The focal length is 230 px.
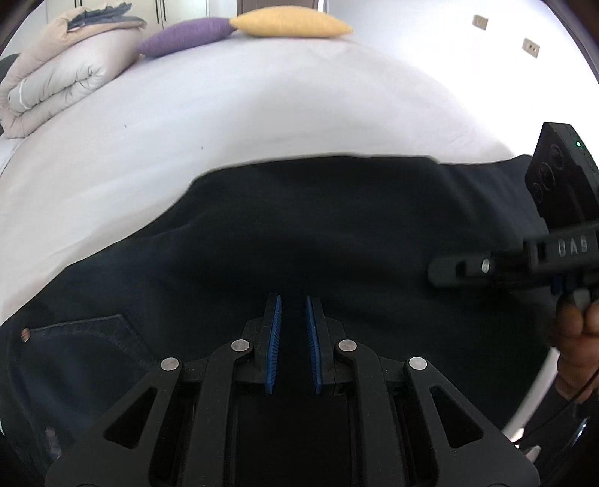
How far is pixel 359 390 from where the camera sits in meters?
0.06

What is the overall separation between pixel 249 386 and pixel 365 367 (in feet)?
0.13

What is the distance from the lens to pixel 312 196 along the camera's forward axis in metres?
0.16

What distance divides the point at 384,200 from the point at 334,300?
0.08m

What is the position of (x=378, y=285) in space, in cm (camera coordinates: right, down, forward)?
(5.2, 2.5, 13.7)

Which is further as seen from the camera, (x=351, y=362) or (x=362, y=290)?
(x=362, y=290)

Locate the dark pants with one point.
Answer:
(299,232)

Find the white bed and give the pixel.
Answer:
[262, 104]

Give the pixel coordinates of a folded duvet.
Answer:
[56,82]

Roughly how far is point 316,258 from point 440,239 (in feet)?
0.33

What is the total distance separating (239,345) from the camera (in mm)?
79

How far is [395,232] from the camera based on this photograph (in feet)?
0.49

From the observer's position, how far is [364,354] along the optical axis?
7.5 centimetres

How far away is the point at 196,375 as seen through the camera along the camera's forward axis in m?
0.07

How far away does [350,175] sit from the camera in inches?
6.74

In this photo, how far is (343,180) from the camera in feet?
0.55

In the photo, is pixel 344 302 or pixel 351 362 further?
pixel 344 302

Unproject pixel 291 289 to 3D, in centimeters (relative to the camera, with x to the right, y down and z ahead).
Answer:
(-0.1, 2.6, 13.3)

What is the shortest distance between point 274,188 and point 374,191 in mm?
73

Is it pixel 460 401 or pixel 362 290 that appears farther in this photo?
pixel 362 290
